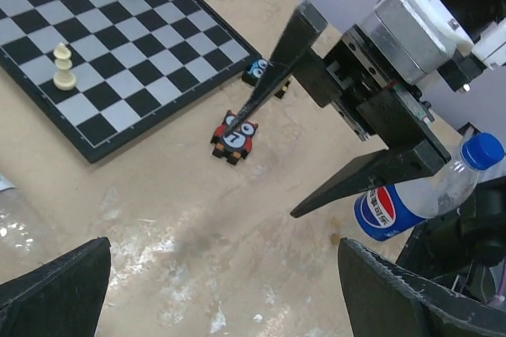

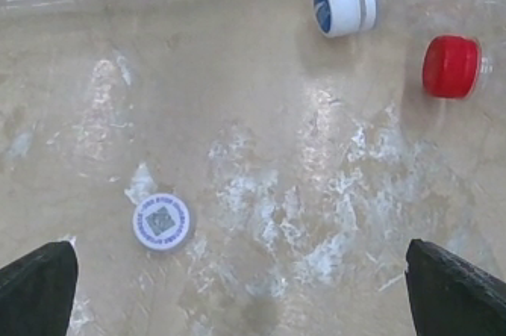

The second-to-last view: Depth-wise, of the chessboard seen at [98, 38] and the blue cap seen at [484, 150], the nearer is the blue cap.
